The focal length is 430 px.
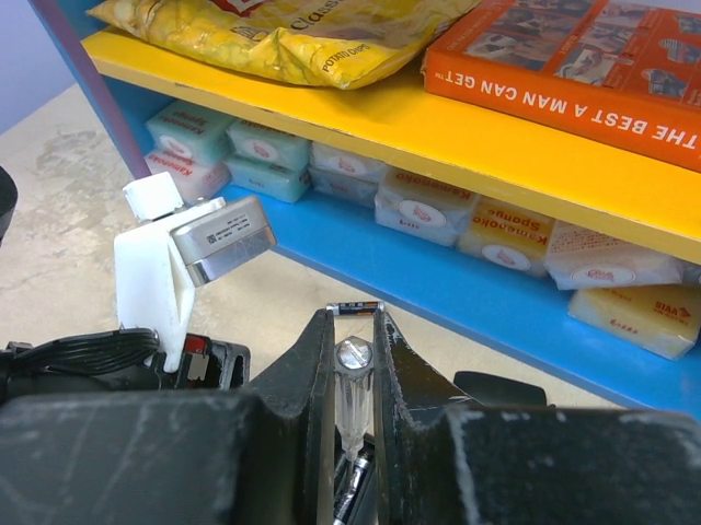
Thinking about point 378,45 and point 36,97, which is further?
point 36,97

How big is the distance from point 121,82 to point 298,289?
0.718ft

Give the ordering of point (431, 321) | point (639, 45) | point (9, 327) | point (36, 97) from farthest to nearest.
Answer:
point (36, 97) > point (9, 327) > point (431, 321) > point (639, 45)

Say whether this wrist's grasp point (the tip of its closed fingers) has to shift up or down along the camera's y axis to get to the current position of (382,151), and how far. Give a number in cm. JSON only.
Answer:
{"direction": "up", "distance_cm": 7.7}

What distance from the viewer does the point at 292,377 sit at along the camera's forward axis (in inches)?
3.50

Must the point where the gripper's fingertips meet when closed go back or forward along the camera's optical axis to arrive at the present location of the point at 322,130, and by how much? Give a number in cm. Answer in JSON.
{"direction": "forward", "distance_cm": 7.9}

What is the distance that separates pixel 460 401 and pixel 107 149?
514 mm

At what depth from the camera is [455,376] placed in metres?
0.282

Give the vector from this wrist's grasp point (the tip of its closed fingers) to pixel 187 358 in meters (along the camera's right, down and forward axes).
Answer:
(-0.060, 0.014, 0.004)

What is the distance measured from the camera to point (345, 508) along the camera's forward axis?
0.737 feet

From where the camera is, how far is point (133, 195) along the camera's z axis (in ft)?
0.606

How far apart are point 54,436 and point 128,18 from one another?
342 millimetres

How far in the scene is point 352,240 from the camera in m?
0.349

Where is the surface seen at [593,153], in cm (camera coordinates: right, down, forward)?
(10.9, -5.4, 19.9)

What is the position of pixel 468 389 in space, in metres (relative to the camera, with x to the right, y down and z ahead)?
(0.069, 0.076, 0.271)

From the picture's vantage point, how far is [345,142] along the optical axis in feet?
0.741

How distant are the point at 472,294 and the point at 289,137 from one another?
0.187m

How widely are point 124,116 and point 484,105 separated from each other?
297 millimetres

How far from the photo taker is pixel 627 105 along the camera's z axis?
0.610ft

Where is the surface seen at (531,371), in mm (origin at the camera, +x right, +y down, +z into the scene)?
(114, 68, 284)

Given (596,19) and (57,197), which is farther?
(57,197)

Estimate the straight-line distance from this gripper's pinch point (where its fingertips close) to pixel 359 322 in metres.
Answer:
0.168

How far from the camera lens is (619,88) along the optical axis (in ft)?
0.620

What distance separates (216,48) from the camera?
0.840 ft

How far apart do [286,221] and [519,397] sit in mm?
225

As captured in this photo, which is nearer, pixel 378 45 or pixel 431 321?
pixel 378 45

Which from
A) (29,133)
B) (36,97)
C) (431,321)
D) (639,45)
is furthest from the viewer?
(36,97)
